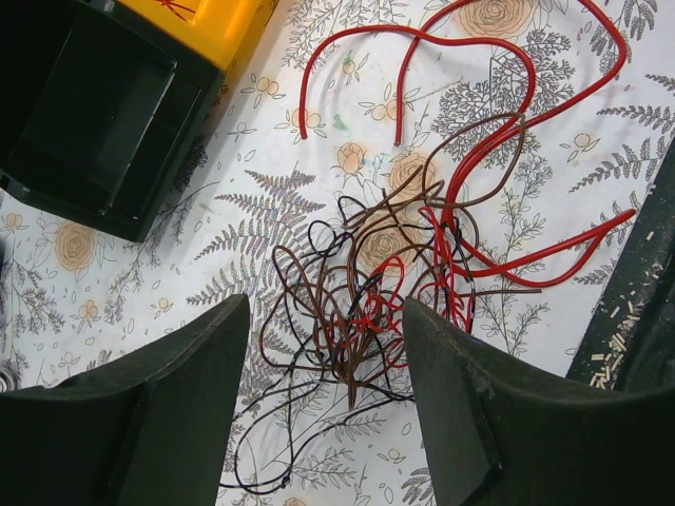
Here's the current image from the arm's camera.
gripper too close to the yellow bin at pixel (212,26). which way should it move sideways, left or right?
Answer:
Right.
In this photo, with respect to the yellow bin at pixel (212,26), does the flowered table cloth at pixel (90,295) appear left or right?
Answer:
Left.
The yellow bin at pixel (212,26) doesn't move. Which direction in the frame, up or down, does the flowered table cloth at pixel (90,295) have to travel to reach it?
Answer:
Up.
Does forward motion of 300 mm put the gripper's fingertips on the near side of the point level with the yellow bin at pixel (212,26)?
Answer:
Nope.
